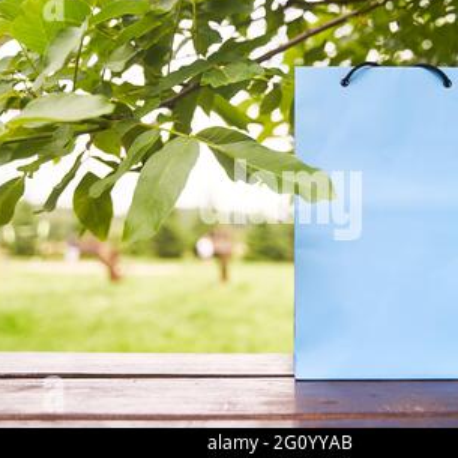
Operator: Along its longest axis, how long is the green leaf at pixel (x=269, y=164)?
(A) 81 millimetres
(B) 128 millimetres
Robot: (B) 128 millimetres
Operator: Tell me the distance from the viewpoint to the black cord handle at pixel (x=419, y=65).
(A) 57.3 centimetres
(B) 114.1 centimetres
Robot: (B) 114.1 centimetres
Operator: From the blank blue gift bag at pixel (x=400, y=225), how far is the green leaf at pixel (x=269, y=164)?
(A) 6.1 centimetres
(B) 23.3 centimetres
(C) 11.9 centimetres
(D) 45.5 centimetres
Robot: (B) 23.3 centimetres
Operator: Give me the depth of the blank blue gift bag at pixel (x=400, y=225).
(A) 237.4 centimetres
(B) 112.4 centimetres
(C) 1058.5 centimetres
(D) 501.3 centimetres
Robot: (B) 112.4 centimetres
